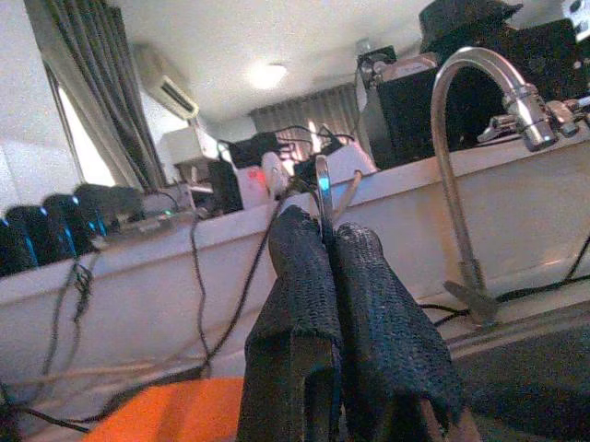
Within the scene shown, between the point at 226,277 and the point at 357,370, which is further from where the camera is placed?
the point at 226,277

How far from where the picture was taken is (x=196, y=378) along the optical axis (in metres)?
0.493

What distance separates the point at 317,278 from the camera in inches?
2.85

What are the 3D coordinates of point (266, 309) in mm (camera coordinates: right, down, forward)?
(-6, 17, 70)

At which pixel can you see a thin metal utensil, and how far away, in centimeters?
(324, 189), 10.4 centimeters

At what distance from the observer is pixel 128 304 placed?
0.530 metres

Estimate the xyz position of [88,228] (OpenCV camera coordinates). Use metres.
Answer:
(-0.323, 0.015, 0.570)

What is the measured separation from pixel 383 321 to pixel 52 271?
22.81 inches

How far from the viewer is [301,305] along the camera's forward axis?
0.216ft

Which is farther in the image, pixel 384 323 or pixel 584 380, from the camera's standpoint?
pixel 584 380

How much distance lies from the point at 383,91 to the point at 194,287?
1.428 feet

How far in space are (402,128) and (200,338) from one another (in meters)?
0.456

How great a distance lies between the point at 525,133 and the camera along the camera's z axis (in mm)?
297

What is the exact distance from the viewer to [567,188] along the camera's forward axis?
1.717 feet

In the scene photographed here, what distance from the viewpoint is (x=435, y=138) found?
0.467 metres

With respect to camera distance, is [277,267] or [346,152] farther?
[346,152]

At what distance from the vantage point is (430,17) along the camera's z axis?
0.658 metres

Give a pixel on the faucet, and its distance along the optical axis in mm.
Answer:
(442, 124), 456 mm

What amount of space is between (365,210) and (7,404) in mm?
567
